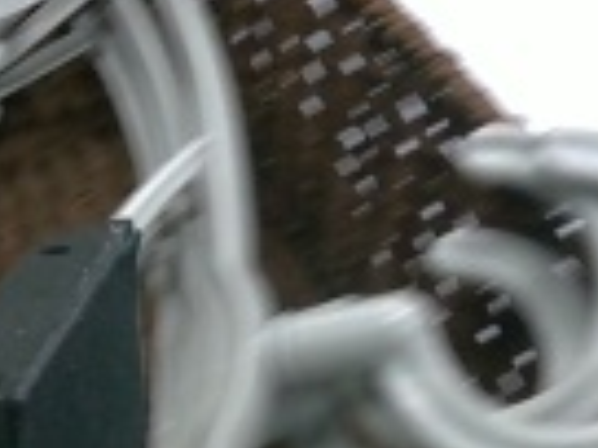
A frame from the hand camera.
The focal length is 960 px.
Q1. 15cm: is the spot at column 134, row 15 farther than that from the camera?
A1. Yes.

Q2. How far off is the spot at column 103, row 327 from whoever took this picture?
A2. That's 8.9cm.

Q3. distance from camera to the spot at column 85, row 142?
A3. Around 32.4cm.

Q4. Am I right that the spot at column 6, row 81 is closer to the camera than the spot at column 441, row 230, or not?
A4. No.

Q5. From the camera, how far is the spot at column 371, row 248?
A5. Close to 25.5cm.

Q6. Could you estimate how far the spot at column 182, row 10 is from the camera?
A6. Roughly 27.2cm.

